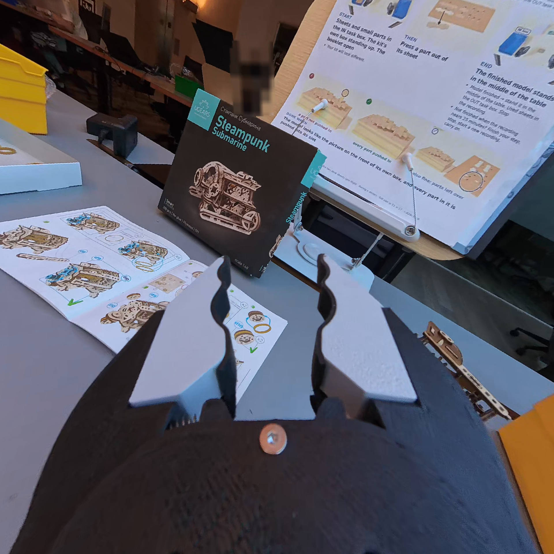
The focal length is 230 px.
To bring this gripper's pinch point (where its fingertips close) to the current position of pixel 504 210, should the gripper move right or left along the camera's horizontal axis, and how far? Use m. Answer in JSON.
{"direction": "right", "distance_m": 0.250}

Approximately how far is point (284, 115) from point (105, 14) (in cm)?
449.5

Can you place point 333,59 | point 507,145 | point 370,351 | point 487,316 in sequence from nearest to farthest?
point 370,351 → point 507,145 → point 333,59 → point 487,316

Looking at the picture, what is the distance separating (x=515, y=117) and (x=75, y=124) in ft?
2.545

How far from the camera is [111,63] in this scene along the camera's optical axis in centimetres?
199.2

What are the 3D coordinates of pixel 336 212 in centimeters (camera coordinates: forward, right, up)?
(119.5, 30.8, 33.1)

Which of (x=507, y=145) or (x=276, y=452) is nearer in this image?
(x=276, y=452)

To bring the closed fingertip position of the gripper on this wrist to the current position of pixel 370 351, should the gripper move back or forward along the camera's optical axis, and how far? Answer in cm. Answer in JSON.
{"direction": "back", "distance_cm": 7.9}

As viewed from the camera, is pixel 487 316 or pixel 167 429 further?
pixel 487 316

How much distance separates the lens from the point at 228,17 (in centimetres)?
429.3

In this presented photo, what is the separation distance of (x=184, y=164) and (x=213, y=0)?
21.402 ft

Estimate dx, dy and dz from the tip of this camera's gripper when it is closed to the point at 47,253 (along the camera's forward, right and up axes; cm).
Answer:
(8.0, -22.8, 1.1)

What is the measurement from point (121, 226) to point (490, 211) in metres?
0.446

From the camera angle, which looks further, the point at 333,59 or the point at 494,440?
the point at 333,59

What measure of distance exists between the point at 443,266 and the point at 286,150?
4.090 m

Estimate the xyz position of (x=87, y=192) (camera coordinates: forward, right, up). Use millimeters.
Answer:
(339, -277, 124)

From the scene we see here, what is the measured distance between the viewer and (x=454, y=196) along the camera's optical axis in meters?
0.267

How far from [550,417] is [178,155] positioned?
0.518 metres

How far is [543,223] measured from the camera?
3.073 metres

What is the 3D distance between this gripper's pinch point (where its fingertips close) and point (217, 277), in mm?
51

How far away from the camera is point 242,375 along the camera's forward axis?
8.27 inches

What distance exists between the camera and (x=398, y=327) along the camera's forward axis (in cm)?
8.4

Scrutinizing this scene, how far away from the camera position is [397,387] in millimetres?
64

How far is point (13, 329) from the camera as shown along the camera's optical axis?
0.568ft

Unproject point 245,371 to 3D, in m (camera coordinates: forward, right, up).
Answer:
(0.214, -0.029, -0.087)

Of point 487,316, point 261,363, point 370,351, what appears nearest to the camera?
point 370,351

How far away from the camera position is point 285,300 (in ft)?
1.032
